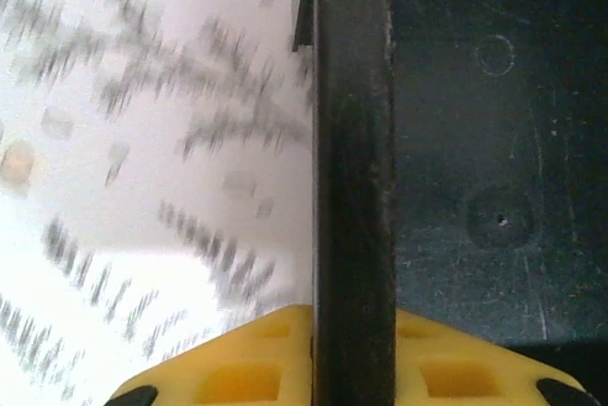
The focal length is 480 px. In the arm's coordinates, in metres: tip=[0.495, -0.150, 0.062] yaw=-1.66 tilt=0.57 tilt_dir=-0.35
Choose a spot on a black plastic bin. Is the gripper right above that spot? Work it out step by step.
Black plastic bin: at (519, 167)
Spot straight below the gripper: (322, 291)
Offset right in the picture ≈ 0.055 m
Offset up in the picture ≈ 0.034 m
Picture right, in the arm's axes = (cos(yaw), sin(yaw)) = (cos(-1.66), sin(-1.66)) = (-0.089, -0.996)
Picture up, in the arm's axes = (-sin(yaw), cos(yaw)) = (0.996, -0.089)
Move = offset right · picture right + offset up · picture up = 0.055 · (-0.089, -0.996) + 0.034 · (0.996, -0.089) = (0.029, -0.058) m
New position = tip + move = (0.495, -0.150) + (0.029, -0.058) = (0.524, -0.208) m
Distance to move = √(0.029² + (-0.058)²) = 0.065 m
Lined up (within 0.02 m)? 0.065 ≥ 0.02, so no
